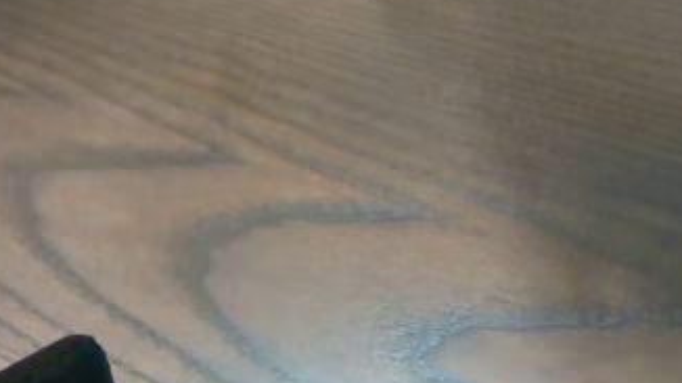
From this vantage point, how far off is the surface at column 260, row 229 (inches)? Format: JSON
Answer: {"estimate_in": 10.8}
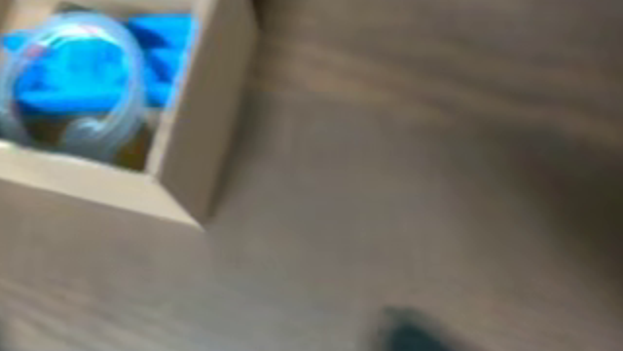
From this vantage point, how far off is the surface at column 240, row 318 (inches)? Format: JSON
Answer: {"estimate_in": 13.9}
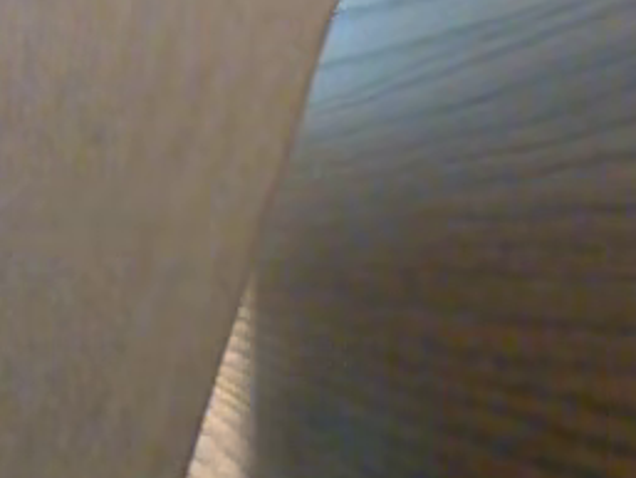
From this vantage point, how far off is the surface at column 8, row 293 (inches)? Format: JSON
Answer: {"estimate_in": 2.8}
